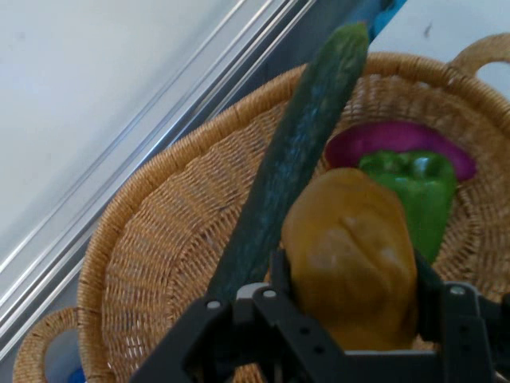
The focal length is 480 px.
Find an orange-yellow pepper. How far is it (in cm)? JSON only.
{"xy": [351, 255], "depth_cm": 15.2}
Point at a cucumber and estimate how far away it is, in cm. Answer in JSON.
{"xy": [296, 159], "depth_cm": 34.8}
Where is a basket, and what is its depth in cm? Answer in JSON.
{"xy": [159, 263], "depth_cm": 43.7}
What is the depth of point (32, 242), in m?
0.518
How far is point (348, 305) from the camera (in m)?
0.152
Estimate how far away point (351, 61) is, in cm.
36.6
